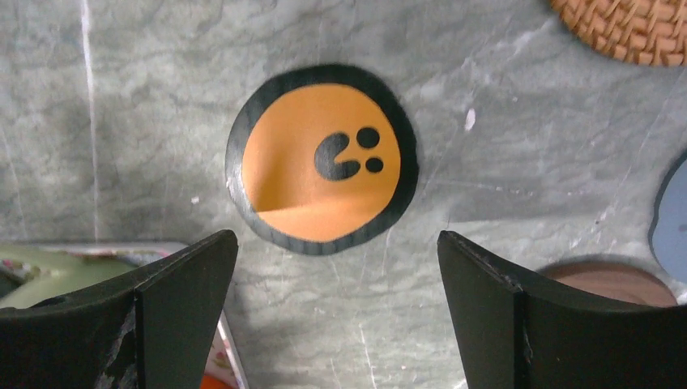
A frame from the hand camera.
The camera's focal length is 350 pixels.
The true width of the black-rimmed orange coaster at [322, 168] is 87 millimeters.
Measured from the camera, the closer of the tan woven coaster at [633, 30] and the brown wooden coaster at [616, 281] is the tan woven coaster.
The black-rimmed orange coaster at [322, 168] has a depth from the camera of 153 millimeters.
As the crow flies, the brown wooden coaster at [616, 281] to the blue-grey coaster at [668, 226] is 32 millimeters.
